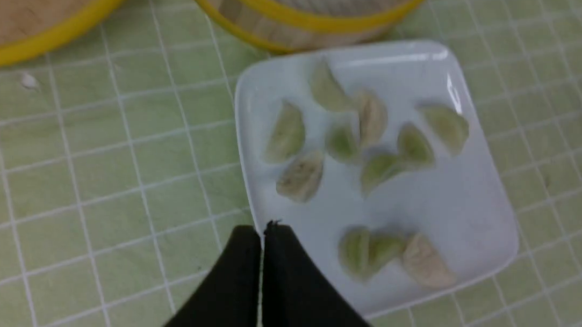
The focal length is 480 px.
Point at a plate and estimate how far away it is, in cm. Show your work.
Position in the image: (445, 201)
Opposite edges: (330, 49), (411, 304)
Size in the image = √((411 − 330)² + (304 − 49)²) = 268 px
Actual size ≈ 23.2 cm
Distance = focal length × actual size / size in the image = 480 × 23.2 / 268 = 41.6 cm
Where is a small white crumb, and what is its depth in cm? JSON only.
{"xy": [29, 83], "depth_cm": 39.3}
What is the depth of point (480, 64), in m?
0.509
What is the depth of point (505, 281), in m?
0.450
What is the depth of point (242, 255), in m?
0.097
